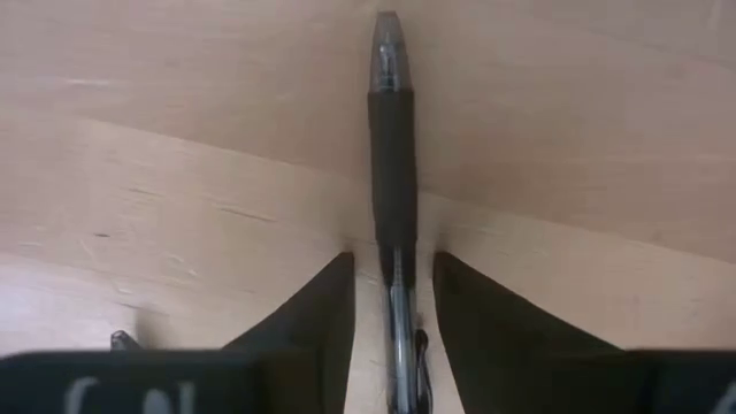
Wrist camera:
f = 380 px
The Euclidean distance from the gripper fingertips to the black grip sleeve at (389, 104) is 50 mm.
